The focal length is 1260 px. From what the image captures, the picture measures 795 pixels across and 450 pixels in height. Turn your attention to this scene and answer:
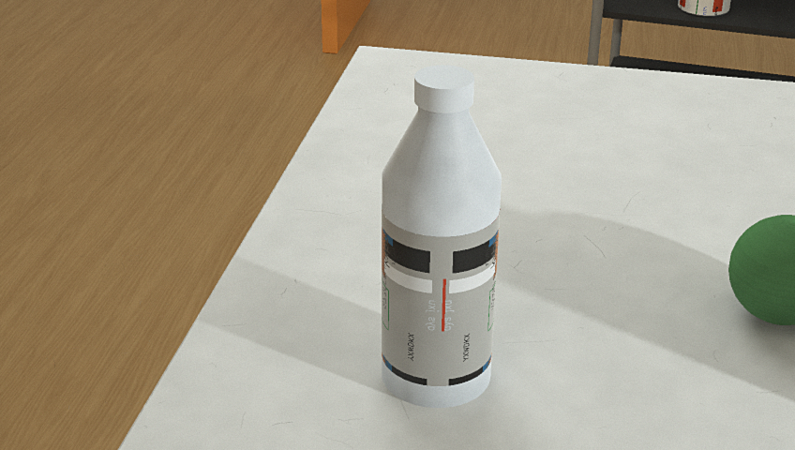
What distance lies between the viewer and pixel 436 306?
26.13 inches

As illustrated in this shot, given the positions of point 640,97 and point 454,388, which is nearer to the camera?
point 454,388

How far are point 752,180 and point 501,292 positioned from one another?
249mm

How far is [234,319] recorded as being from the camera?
2.529 feet

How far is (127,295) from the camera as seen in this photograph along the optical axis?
2201 millimetres

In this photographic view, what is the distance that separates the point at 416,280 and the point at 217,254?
1.697 meters

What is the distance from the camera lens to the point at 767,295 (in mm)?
738

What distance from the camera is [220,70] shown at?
120.09 inches

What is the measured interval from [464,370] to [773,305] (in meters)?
0.193

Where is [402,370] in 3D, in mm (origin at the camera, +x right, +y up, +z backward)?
(3, -80, -694)

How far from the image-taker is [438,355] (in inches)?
26.77

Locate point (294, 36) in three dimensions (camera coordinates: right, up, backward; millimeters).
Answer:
(-264, 486, -3246)

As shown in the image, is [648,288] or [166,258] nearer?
[648,288]

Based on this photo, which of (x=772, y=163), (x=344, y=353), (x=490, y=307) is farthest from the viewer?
(x=772, y=163)

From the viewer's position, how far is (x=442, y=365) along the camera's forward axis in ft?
2.242

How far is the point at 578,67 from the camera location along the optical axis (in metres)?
1.111

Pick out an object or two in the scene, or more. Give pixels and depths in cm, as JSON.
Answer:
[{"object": "bottle", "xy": [439, 248], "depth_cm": 64.6}]

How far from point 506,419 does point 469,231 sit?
0.378ft
